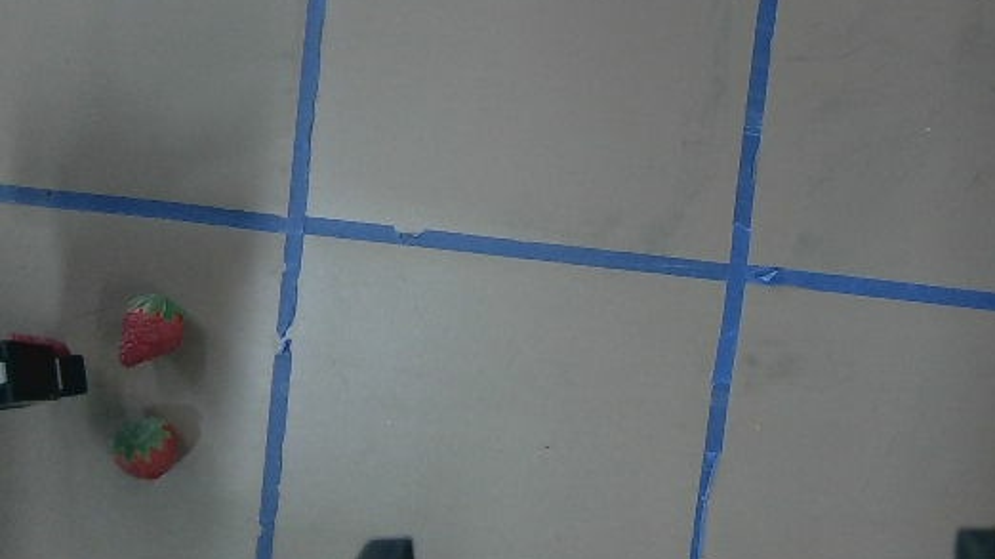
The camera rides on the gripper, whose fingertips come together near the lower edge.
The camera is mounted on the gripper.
the strawberry seen at (155, 323) left/right from fingers ... left 254 millimetres
the strawberry seen at (155, 323) range from camera ... 461 millimetres
